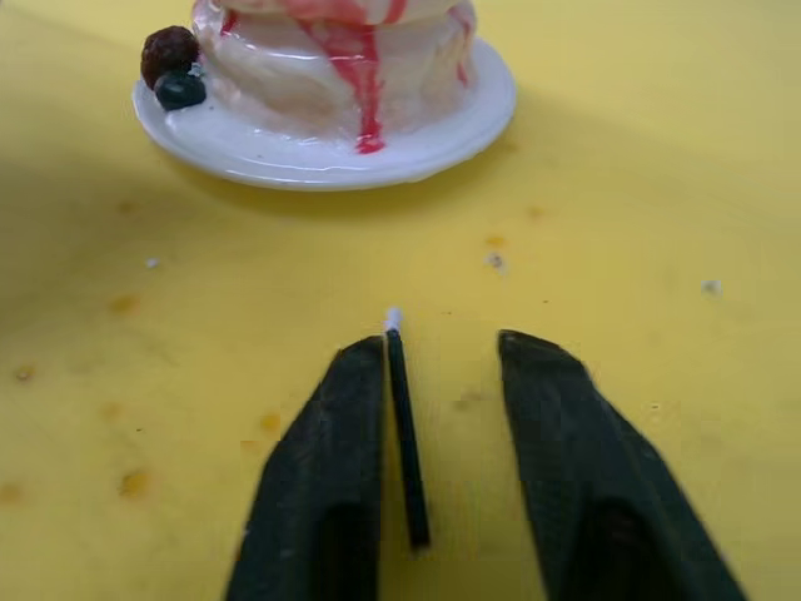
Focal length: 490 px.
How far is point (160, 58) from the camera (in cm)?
14.4
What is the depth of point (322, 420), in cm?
7.2
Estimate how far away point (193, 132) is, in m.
0.134
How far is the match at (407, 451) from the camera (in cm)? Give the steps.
True size: about 4.9 cm
Opposite edges: (389, 311), (421, 549)
Apparent size = sqrt((421 - 389)^2 + (549 - 311)^2) = 240 px
Depth = focal length * true size / apparent size = 490 * 4.9 / 240 = 10.0 cm
